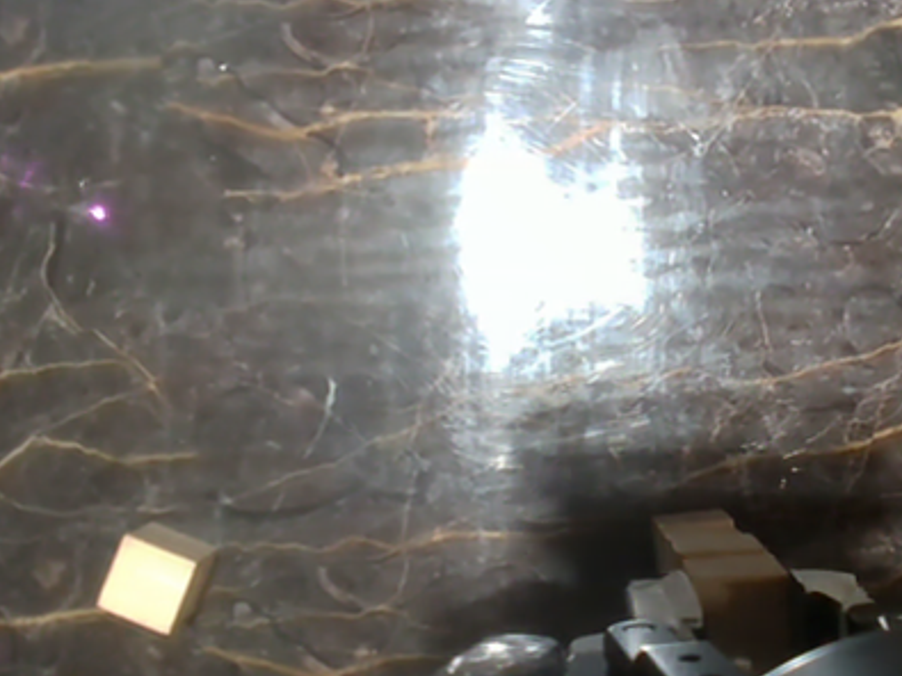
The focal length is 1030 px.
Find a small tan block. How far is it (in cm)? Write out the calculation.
Position in the image: (163, 565)
Endpoints: (139, 625), (175, 533)
Apparent size = √((175 - 139)² + (625 - 533)²) = 99 px
True size ≈ 2.4 cm
Depth = focal length × true size / apparent size = 1030 × 2.4 / 99 = 25.0 cm
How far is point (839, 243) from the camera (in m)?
0.279
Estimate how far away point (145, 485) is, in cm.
28.0
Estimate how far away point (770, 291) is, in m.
0.280
